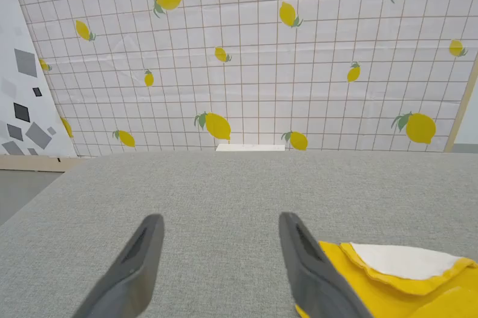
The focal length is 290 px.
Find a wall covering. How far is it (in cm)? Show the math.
Position in the image: (183, 72)
Edges: (46, 75), (469, 75)
Apparent span = 469 − 46 = 423 px
Physical span ≈ 121.8 cm
Depth = focal length × physical span / apparent span = 290 × 121.8 / 423 = 83.5 cm
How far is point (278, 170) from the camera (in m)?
0.379
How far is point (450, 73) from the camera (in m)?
0.727
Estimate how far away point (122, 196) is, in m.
0.364
